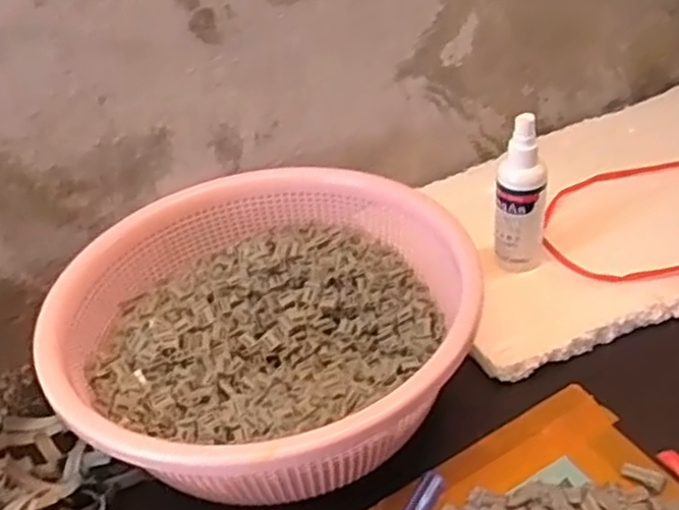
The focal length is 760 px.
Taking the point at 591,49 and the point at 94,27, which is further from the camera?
the point at 591,49

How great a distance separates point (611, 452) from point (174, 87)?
392 mm

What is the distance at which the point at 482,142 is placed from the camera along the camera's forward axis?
2.356 feet

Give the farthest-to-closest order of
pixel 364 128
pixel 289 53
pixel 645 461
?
pixel 364 128, pixel 289 53, pixel 645 461

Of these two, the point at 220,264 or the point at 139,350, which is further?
the point at 220,264

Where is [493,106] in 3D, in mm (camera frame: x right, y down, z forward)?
(144, -139, 702)

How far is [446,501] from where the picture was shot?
462mm

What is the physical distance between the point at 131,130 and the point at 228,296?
138 mm

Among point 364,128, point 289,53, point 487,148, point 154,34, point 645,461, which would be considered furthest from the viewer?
point 487,148

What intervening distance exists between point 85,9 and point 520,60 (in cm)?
37.6

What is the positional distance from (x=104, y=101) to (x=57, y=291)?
13.6cm

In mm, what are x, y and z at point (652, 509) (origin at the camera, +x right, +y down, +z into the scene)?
(186, 151, 439)

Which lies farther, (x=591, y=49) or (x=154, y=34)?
(x=591, y=49)

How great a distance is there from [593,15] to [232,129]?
35.2 cm

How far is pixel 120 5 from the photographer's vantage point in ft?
1.669

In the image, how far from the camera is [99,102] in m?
0.537

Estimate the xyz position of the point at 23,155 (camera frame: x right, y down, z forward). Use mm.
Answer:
(-213, -67, 530)

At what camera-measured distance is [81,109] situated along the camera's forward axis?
534 millimetres

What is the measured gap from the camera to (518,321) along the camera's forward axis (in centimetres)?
55.8

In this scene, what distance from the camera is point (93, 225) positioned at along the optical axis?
580mm

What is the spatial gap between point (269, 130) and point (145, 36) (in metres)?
0.123

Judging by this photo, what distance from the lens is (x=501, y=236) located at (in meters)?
0.582

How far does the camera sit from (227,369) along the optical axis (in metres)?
0.513
